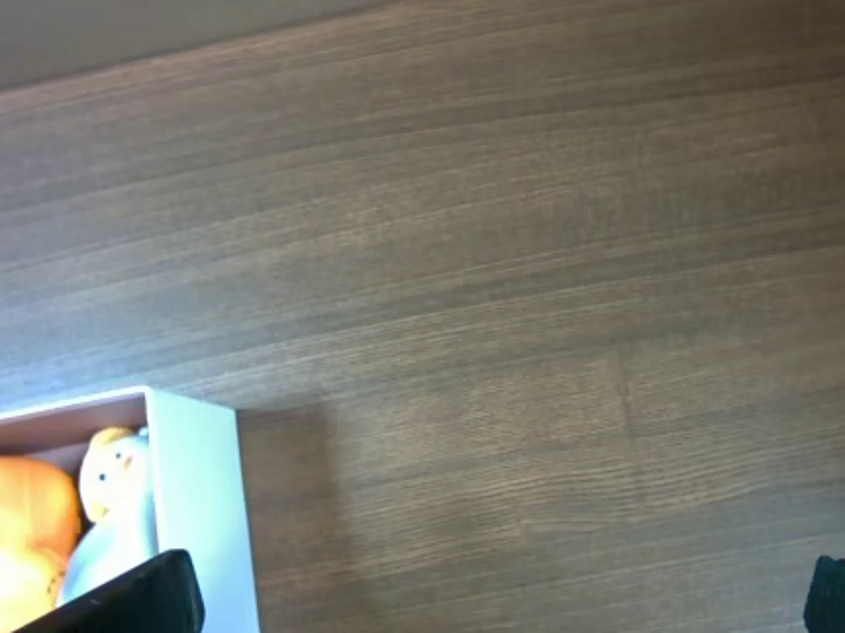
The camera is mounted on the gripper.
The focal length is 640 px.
Q: how far is the plush duck at pixel 118,545 off the gripper centerline, left or right?
A: left: 205mm
Q: How far away does the plush duck at pixel 118,545 sit from the point where this was shot?
A: 321mm
Q: How far is the fingertip position from the orange toy at pixel 4,498?
A: 370mm
